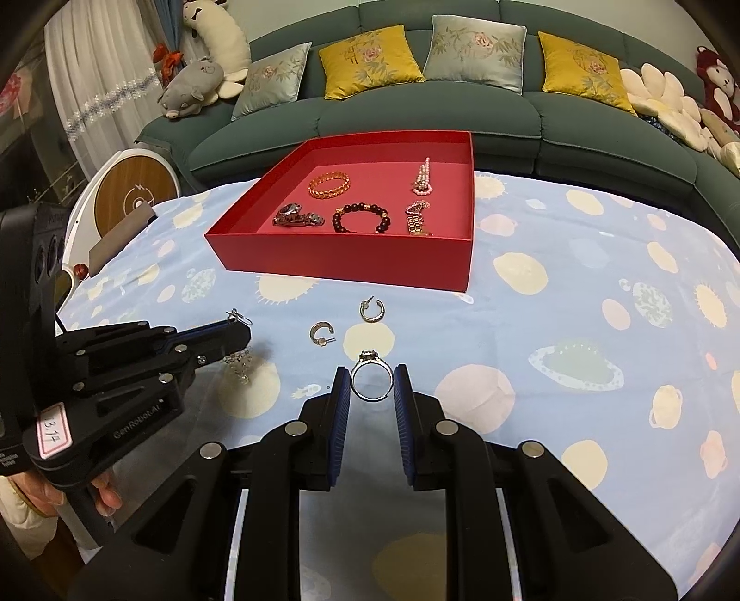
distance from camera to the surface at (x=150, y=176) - 34.8 in
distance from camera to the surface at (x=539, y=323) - 6.8 in
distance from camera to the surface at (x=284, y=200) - 13.8 in
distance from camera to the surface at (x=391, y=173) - 13.8 in
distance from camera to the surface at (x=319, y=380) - 7.0 in
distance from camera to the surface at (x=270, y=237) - 8.5 in
